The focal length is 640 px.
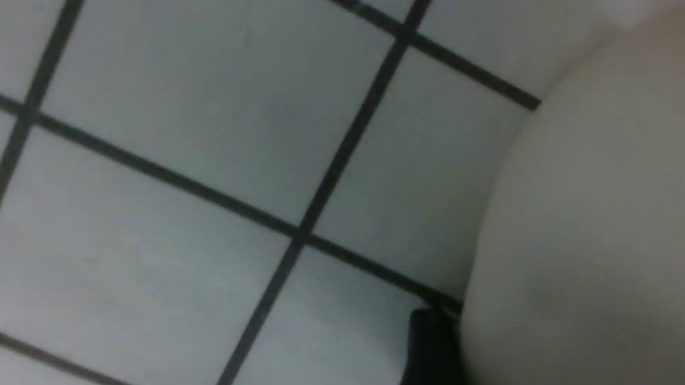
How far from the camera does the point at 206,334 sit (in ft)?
0.382

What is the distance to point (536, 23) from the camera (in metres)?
0.109

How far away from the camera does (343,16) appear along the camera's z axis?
105 mm

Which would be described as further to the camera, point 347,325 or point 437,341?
point 347,325

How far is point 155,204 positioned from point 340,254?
0.033 metres

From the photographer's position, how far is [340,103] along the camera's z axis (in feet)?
0.355

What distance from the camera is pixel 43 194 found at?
0.106 m

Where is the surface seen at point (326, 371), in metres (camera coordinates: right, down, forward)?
(-0.003, 0.034, 0.121)

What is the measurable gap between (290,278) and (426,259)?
0.082ft

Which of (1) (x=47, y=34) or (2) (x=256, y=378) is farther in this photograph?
(2) (x=256, y=378)

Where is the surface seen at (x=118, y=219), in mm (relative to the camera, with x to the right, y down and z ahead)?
(-38, 4, 109)

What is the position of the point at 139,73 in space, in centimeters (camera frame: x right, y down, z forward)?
(-3.2, -1.9, 10.3)

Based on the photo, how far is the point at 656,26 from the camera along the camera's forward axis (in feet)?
0.353

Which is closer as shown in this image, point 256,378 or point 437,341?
point 437,341

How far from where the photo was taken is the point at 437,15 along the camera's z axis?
106mm

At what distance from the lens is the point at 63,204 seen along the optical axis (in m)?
0.107

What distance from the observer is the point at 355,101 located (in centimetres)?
10.8

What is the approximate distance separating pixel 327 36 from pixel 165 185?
0.037 meters

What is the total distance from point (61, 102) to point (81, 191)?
0.015m

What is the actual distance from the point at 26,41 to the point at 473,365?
8.5cm

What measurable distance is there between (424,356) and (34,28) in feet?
0.252
